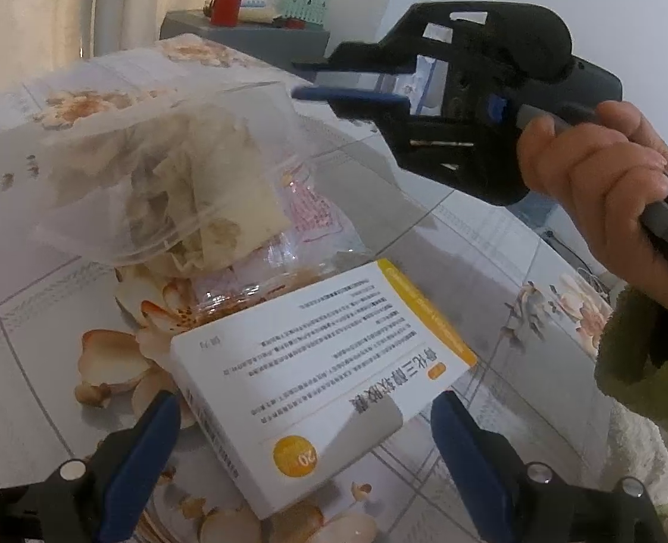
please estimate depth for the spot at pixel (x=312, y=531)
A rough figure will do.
The distance from the camera to the spot at pixel (x=312, y=531) is 10 centimetres.

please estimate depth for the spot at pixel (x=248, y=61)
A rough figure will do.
The distance from the camera to the spot at pixel (x=248, y=61) is 41 centimetres.

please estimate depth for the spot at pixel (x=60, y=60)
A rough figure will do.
The distance from the camera to the spot at pixel (x=60, y=60) is 61 centimetres.

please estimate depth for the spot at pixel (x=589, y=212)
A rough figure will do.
The distance from the camera to the spot at pixel (x=589, y=212) is 12 centimetres.

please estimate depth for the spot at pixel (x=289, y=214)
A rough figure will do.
The distance from the camera to the spot at pixel (x=289, y=214) is 17 centimetres.

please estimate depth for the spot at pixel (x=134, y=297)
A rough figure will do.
The distance from the camera to the spot at pixel (x=134, y=297) is 14 centimetres.

